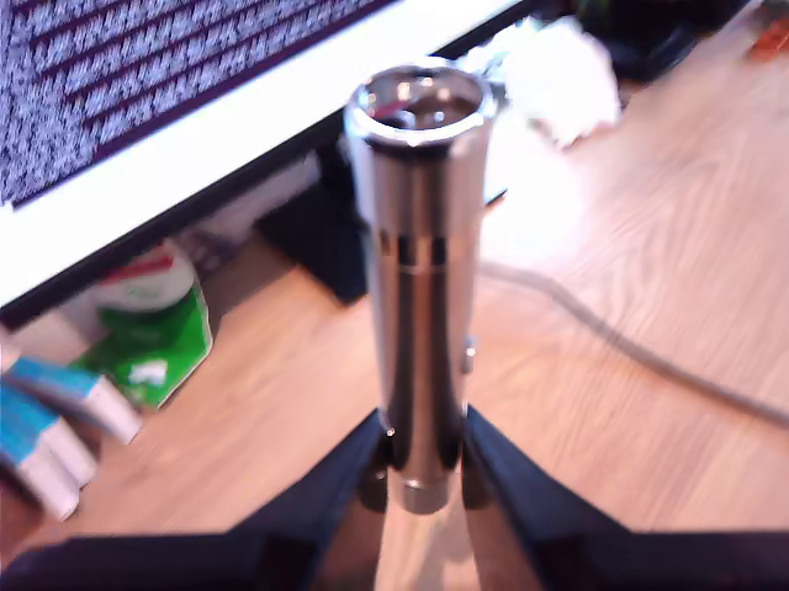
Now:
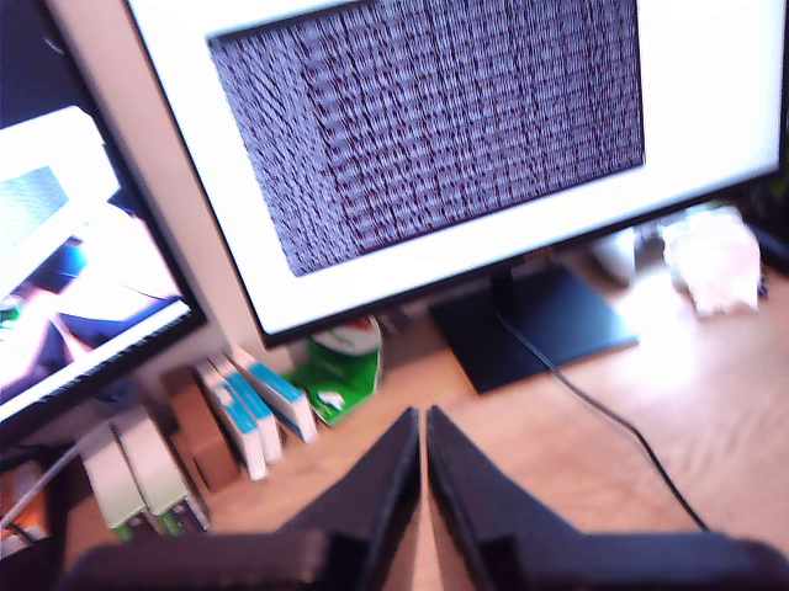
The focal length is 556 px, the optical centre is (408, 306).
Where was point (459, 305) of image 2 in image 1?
[291, 213]
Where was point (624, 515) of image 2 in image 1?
[560, 386]
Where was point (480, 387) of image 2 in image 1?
[347, 296]
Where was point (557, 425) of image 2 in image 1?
hidden
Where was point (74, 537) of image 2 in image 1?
out of view
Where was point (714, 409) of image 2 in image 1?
[615, 237]
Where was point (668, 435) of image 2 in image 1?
[577, 280]
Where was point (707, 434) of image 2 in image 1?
[617, 265]
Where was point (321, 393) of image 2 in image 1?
[134, 370]
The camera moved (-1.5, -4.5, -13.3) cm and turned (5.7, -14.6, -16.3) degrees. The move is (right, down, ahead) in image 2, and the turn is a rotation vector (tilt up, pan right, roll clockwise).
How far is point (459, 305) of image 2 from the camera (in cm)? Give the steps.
Same point in image 1: (291, 213)
Lens distortion: small
With the camera's turn undone = (291, 213) rotated by (-5.7, 14.6, 16.3) degrees = (455, 261)
Shift in y = 261 - 305 = -44 px
Pixels from centre = 261 - 306 = -45 px
Depth = (focal length × move down - pixels from centre × move ahead) / shift = (556 × (-4.5) - (-45) × (-13.3)) / (-44) = (-2502 - 598.5) / (-44) = -3100.5 / (-44) = 70.5 cm
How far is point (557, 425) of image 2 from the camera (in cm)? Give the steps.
Same point in image 1: hidden, so can't triangulate
Depth by eye ≈ 52.2 cm
